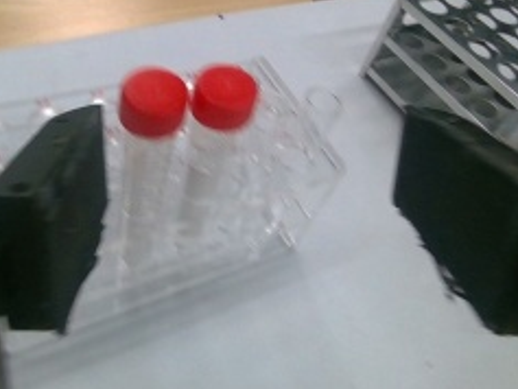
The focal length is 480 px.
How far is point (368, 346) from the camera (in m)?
0.231
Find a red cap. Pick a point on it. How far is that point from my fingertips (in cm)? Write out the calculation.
Where the fingertips would meet: pixel (245, 139), depth ≈ 11.2 cm
Red cap: pixel (154, 95), depth ≈ 14.0 cm
Forward = object depth − fingertip depth = 14.0 − 11.2 = 2.8 cm
Right of the fingertips ≈ -2.4 cm
Down from the fingertips ≈ -1.3 cm
Total distance = √(forward² + right² + down²) = √(2.8² + (-2.4)² + (-1.3)²) = 3.9 cm
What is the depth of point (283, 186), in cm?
20.2
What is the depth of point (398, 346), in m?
0.233
